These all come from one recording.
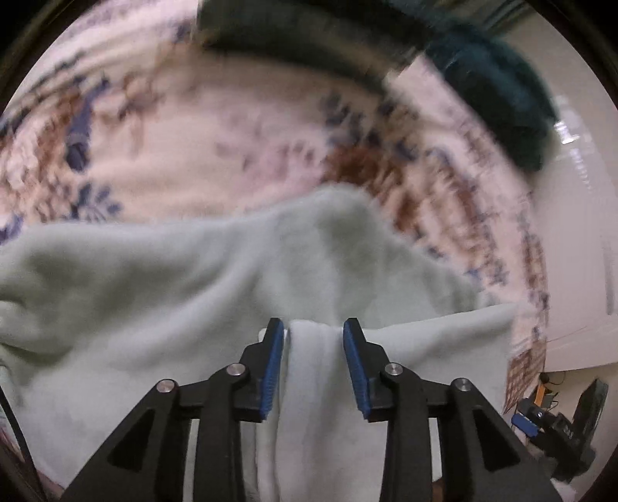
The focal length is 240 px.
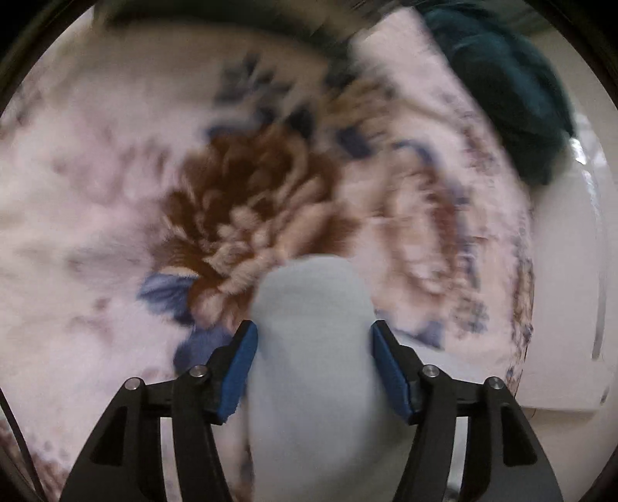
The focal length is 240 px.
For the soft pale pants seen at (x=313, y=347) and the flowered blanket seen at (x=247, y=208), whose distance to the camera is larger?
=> flowered blanket
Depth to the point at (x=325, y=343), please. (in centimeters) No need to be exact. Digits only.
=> 11
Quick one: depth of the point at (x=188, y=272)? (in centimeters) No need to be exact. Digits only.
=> 13
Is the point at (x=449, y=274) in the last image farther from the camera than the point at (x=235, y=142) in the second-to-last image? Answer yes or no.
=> yes
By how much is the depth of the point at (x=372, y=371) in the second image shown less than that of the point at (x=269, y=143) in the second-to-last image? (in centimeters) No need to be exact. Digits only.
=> 11
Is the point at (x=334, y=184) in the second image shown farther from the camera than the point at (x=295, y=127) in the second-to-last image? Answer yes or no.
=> no
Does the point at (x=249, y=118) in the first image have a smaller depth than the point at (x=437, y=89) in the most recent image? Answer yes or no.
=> yes
